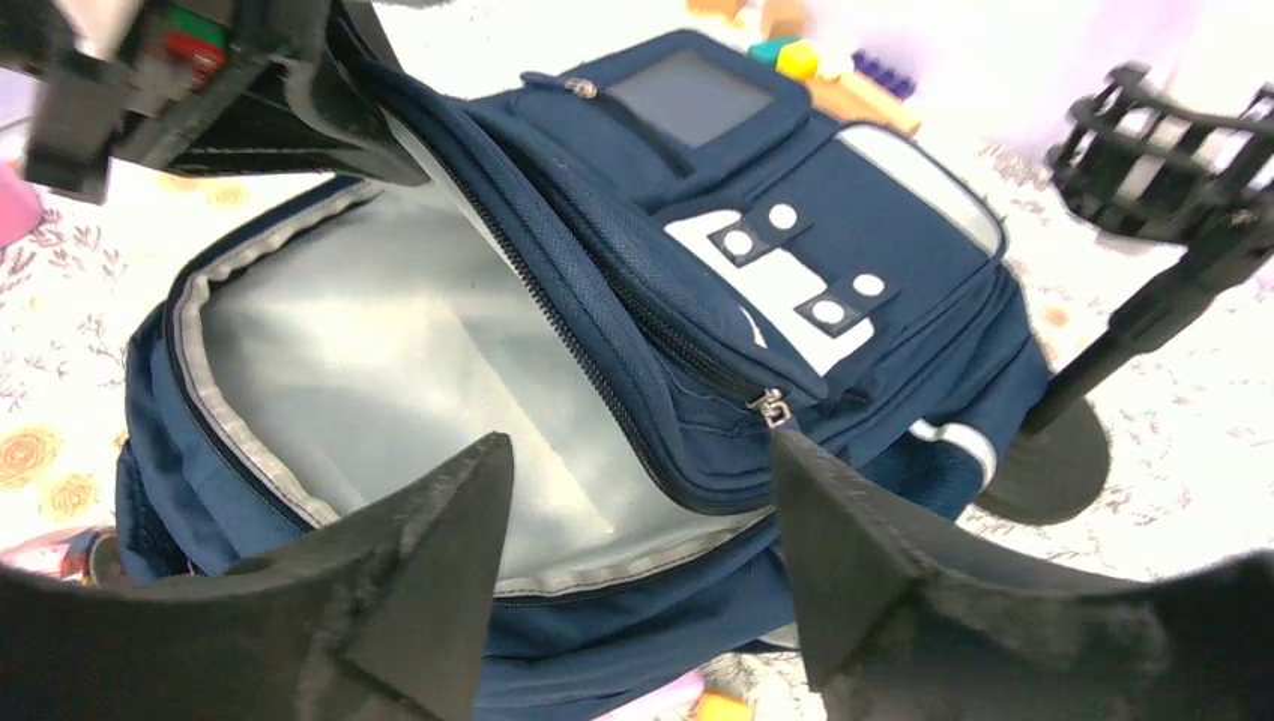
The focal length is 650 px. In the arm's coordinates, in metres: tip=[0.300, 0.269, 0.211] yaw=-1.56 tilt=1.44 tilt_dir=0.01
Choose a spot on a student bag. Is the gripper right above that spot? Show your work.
Student bag: at (842, 226)
Going straight down, the gripper lands at: (626, 575)
Gap right in the picture: about 0.110 m
Gap up in the picture: about 0.178 m
Picture right, in the arm's axes = (cos(yaw), sin(yaw)) = (cos(-1.56), sin(-1.56)) = (0.011, -1.000)
Picture up, in the arm's axes = (-sin(yaw), cos(yaw)) = (1.000, 0.011)
Move = gap right * picture right + gap up * picture up = 0.110 * (0.011, -1.000) + 0.178 * (1.000, 0.011) = (0.179, -0.108) m
Target = tip + move = (0.300, 0.269) + (0.179, -0.108) = (0.479, 0.161) m
Distance to move = sqrt(0.179^2 + (-0.108)^2) = 0.209 m
Lined up (within 0.02 m)? 0.209 >= 0.02, so no
